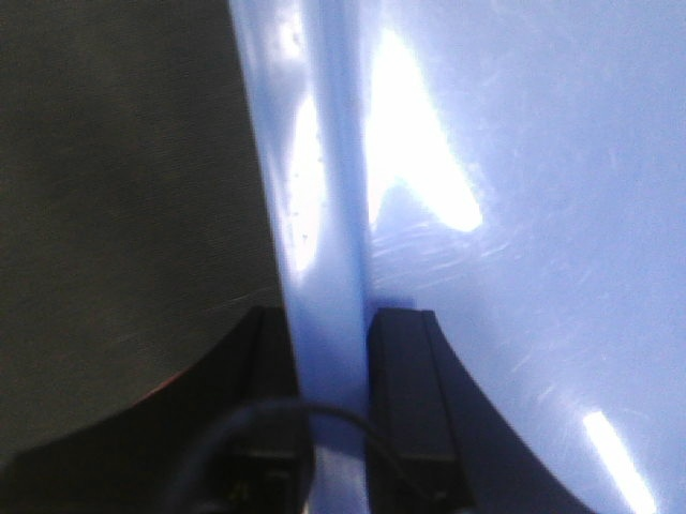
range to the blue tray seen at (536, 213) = 12.9 centimetres
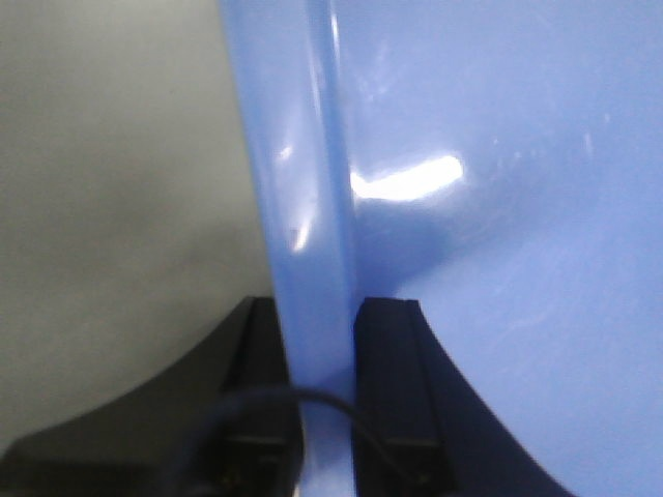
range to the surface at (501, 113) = 12.1 centimetres
